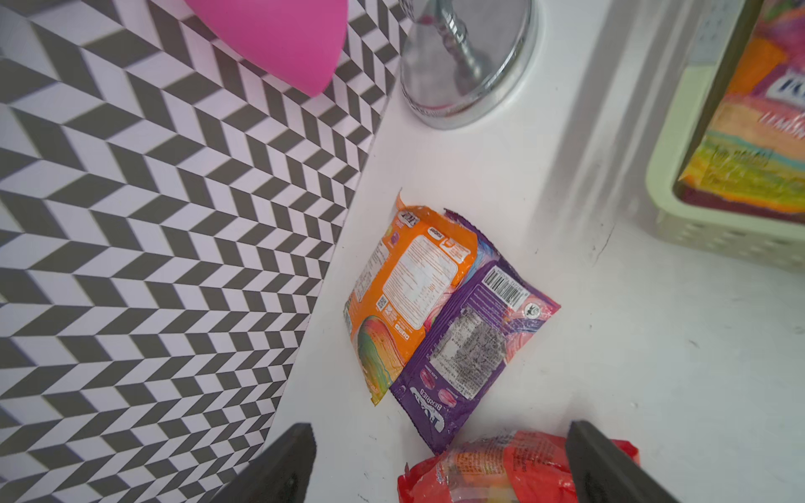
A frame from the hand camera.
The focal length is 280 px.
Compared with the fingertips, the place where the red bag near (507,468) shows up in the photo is lower.
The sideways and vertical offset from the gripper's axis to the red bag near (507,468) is 2.0in to the right and 3.8in down.
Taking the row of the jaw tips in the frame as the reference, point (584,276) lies above it.
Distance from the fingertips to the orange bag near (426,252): 6.3in.
